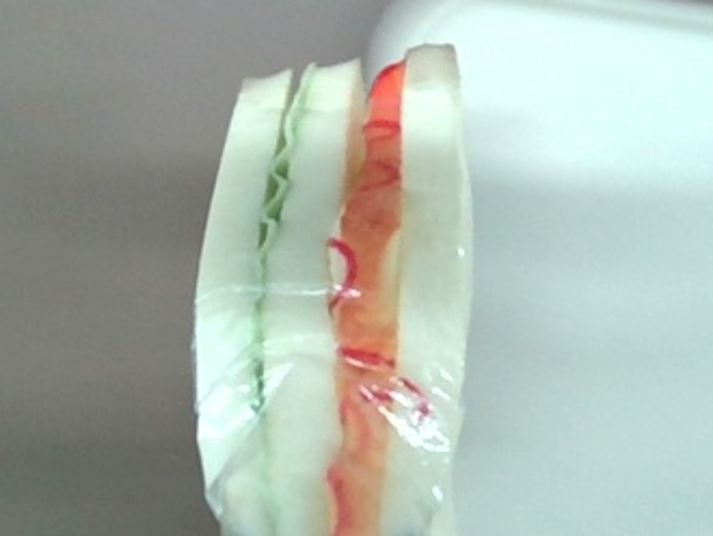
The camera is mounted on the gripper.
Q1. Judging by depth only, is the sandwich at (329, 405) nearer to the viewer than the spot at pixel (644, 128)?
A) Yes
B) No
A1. A) Yes

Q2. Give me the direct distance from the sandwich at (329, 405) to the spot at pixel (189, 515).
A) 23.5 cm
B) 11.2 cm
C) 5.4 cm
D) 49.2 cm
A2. A) 23.5 cm

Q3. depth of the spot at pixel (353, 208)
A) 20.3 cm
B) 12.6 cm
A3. B) 12.6 cm

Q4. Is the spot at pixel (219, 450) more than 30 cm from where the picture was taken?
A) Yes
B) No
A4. B) No

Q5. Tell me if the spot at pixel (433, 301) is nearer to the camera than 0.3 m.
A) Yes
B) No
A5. A) Yes

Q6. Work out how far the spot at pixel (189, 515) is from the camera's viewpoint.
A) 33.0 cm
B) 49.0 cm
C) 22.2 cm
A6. A) 33.0 cm

